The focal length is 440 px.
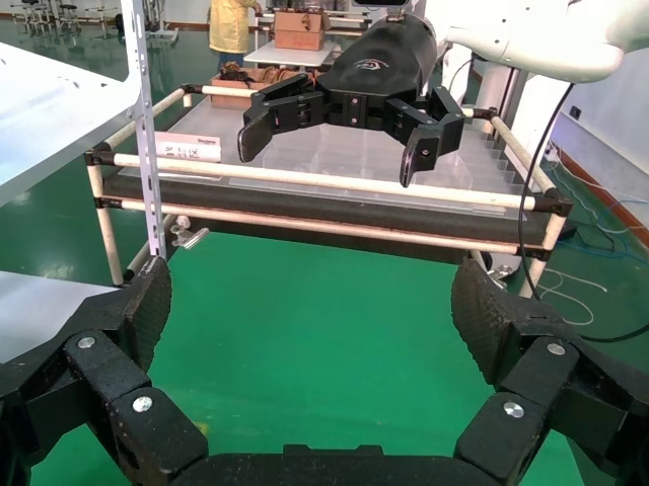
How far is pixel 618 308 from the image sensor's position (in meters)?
2.028

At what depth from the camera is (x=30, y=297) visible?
0.816 meters

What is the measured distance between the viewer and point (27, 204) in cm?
241.8

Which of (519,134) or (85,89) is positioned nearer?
(85,89)

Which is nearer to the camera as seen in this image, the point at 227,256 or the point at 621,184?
the point at 227,256

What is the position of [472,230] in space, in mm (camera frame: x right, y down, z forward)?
(316, -27, 981)

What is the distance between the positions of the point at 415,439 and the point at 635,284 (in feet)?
7.075

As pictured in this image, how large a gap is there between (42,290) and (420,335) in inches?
28.54

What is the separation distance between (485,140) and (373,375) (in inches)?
40.18

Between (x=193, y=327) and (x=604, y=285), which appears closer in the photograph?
(x=193, y=327)

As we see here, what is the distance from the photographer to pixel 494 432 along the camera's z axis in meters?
0.083

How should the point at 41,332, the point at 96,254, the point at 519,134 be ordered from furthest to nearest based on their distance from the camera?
the point at 96,254 → the point at 519,134 → the point at 41,332

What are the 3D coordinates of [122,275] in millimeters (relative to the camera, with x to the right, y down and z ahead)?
(-582, 95, 1222)

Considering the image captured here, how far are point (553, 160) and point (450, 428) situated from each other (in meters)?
2.926

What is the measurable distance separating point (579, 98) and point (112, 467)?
142.71 inches

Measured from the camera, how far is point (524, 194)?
2.876ft

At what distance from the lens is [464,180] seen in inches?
43.92

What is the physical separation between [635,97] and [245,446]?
304.3 cm

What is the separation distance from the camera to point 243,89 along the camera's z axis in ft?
5.055

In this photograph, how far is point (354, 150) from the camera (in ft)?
4.124

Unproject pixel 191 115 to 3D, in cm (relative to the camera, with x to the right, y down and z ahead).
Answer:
(-41.9, -39.8, 135.5)

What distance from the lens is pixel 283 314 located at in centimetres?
67.1

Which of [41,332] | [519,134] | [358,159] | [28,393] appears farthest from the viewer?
[519,134]
